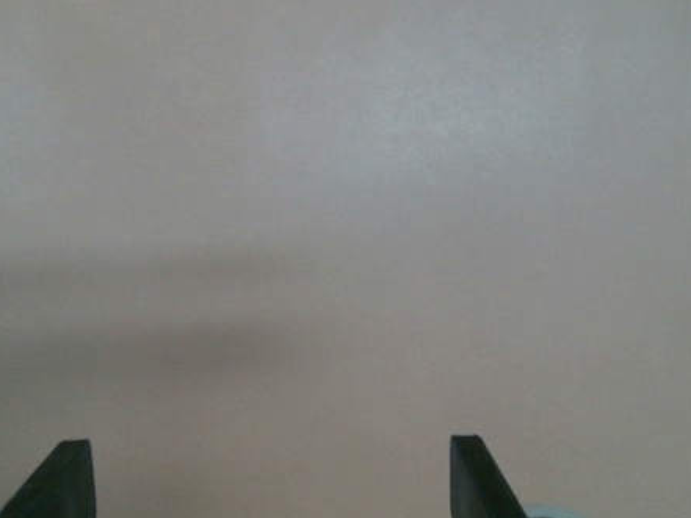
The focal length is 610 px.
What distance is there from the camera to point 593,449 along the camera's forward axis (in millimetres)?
655

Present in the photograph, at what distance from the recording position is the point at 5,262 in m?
0.609

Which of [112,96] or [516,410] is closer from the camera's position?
[112,96]

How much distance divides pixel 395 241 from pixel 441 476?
0.833ft

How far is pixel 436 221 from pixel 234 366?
25.6 centimetres

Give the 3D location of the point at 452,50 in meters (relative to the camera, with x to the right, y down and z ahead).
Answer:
(0.104, -0.205, 0.590)

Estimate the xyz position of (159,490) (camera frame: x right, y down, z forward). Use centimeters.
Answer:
(-20.0, 24.7, 65.0)

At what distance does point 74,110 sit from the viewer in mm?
588

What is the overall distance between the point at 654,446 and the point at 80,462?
65.9 centimetres

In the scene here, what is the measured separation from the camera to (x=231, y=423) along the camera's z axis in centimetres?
64.1

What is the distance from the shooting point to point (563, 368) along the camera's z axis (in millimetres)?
641

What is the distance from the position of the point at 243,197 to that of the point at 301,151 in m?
0.075

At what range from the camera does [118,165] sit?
23.54 inches

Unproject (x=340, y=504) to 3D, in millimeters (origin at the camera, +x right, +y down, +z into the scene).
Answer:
(-6, 260, 657)

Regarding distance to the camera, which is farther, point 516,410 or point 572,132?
point 516,410

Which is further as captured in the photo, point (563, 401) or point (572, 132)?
point (563, 401)

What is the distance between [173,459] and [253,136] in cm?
35.0

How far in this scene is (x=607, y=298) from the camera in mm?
631

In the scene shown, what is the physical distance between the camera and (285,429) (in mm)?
643

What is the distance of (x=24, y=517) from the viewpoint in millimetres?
114

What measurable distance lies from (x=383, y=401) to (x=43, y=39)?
505 mm
